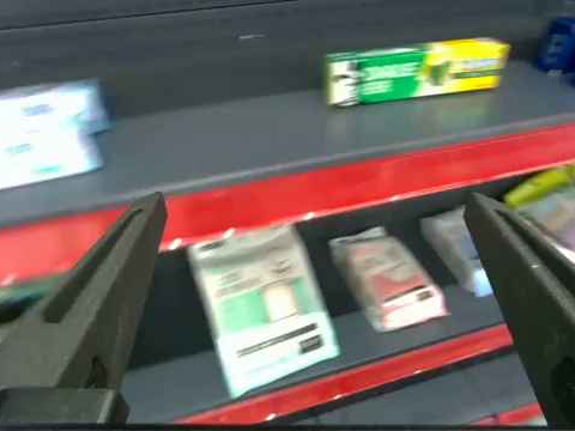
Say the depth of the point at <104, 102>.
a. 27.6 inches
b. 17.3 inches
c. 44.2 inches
b

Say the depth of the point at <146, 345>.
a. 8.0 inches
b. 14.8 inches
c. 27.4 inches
c

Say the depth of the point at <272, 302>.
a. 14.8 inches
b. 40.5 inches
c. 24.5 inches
c

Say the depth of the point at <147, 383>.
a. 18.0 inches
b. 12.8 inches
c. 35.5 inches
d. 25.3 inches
d

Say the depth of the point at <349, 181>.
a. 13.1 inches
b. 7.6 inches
a

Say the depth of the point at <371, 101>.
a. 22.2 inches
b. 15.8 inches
b

